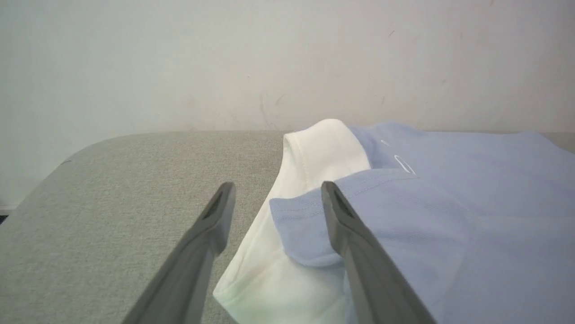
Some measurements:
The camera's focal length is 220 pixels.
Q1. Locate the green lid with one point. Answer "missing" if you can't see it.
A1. missing

Q2. The surface at <100, 78> from the surface at <418, 80>, distance, in m? Leave out the unit.
A2. 0.635

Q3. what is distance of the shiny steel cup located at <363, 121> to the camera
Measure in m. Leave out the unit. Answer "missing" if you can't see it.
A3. missing

